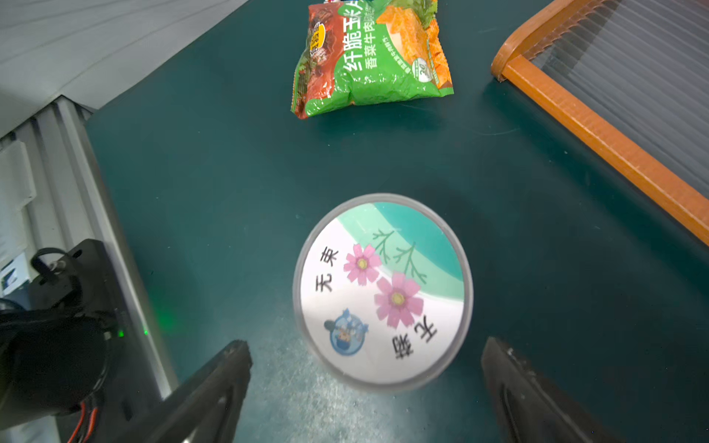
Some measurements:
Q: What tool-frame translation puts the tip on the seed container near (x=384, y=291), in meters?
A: 0.009 right / 0.007 up / 0.026 forward
